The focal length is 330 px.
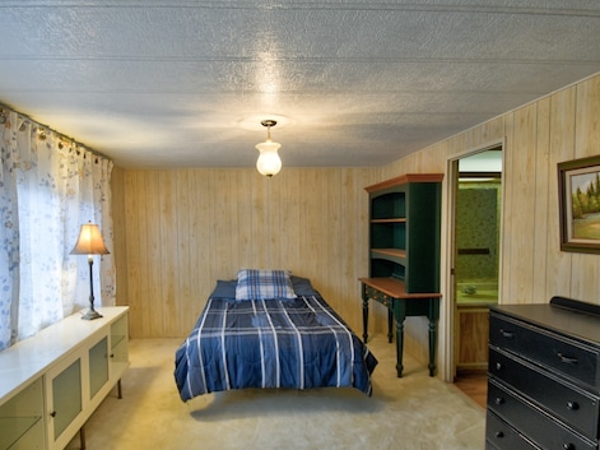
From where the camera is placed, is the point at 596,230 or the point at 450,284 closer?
the point at 596,230

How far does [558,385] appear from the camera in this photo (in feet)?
5.26

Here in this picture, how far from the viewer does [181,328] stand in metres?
4.18

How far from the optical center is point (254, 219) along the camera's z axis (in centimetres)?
432

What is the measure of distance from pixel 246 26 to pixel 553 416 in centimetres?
216

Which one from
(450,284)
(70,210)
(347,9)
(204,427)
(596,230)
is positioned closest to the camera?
(347,9)

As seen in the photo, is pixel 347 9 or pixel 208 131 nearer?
pixel 347 9

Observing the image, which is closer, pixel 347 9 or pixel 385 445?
pixel 347 9

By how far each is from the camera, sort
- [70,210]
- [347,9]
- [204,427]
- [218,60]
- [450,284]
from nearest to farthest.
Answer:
[347,9], [218,60], [204,427], [70,210], [450,284]

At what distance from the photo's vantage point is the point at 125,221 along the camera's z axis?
13.4ft

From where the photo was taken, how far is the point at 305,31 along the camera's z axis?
1341 mm

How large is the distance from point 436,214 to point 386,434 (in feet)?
6.40

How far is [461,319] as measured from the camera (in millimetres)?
3439

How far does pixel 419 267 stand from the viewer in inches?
131

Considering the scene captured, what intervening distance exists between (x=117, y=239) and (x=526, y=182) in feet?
13.4

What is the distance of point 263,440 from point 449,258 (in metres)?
2.21

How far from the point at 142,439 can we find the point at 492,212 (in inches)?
173

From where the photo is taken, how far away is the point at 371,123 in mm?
2583

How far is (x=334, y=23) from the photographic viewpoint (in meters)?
1.31

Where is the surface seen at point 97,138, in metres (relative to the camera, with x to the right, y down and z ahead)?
(-1.76, -0.75, 2.71)

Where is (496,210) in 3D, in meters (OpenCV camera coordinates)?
(2.36, -0.16, 4.37)

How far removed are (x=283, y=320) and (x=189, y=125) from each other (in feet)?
5.92

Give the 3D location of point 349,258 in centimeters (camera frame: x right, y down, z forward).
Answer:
(63, 45, 452)
